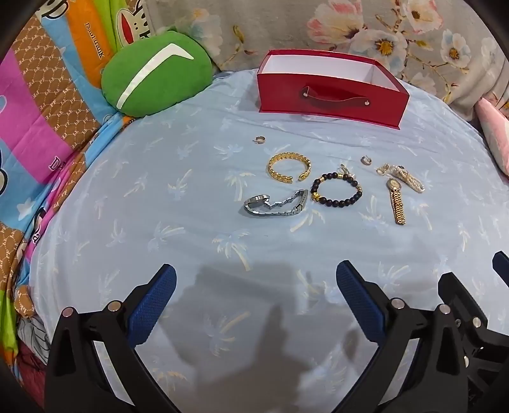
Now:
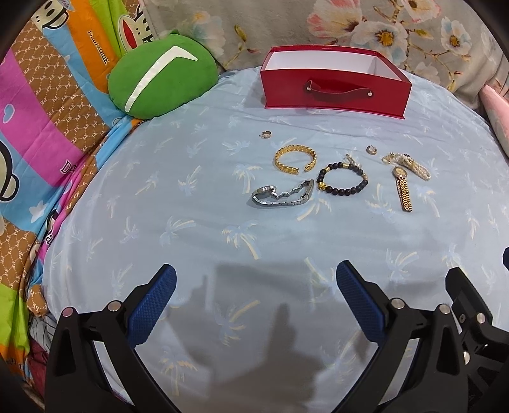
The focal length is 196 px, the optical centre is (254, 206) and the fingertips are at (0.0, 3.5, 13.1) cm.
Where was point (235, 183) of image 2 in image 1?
[226, 190]
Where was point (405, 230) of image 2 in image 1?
[398, 242]
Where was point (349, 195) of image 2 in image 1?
[343, 206]
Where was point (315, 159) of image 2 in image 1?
[309, 168]
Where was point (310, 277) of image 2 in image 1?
[301, 290]
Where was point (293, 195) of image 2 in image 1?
[286, 205]
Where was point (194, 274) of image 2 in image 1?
[184, 283]
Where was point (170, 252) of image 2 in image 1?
[159, 258]
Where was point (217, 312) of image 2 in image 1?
[207, 322]
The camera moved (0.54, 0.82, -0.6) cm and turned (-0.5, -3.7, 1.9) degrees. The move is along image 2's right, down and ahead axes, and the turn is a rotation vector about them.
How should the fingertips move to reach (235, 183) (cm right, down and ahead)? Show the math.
Same point in image 1: (226, 190)
Lens distortion: small
Corrected for the turn = (226, 190) rotated by (0.5, 3.7, -1.9) degrees = (238, 189)
Parallax in y = 189 - 183 = 6 px, too small to triangulate
Depth ≈ 26.3 cm
Right of the camera = (x - centre x) * depth / focal length = (235 - 254) * 26.3 / 196 = -2.5 cm
Down from the camera = (y - centre y) * depth / focal length = (183 - 206) * 26.3 / 196 = -3.1 cm
Offset = (right, down, depth) - fingertips = (-2.5, -3.1, 26.3) - (0.0, 3.5, 13.1) = (-2.5, -6.6, 13.2) cm
Between the fingers? no
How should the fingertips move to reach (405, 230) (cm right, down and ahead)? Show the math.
Same point in image 1: (398, 242)
Lens distortion: too large to triangulate
Depth ≈ 17.6 cm
Right of the camera ≈ 17.4 cm
Down from the camera ≈ 2.8 cm
Offset = (right, down, depth) - fingertips = (17.4, 2.8, 17.6) - (0.0, 3.5, 13.1) = (17.4, -0.7, 4.5) cm
Between the fingers? no
